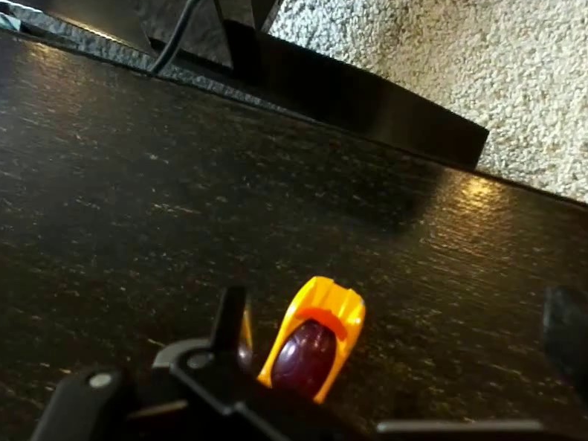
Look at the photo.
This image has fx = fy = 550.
Is it the point at (331, 10) or the small yellow-orange toy car seen at (337, 305) that's closer to the camera?
=> the small yellow-orange toy car seen at (337, 305)
Tell me the distance between the camera and the point at (34, 390).
=> approximately 23.7 centimeters
How far back from the lens is the point at (442, 398)?
=> approximately 23.2 centimeters
How far is the point at (490, 125) located from the small yellow-orange toy car seen at (337, 305)?
=> approximately 56.0 centimeters
Tell me the distance between the camera and the point at (229, 295).
=> approximately 14.8 centimeters
Can you tell how far the point at (198, 33) is from the camera?
=> approximately 52.0 centimeters
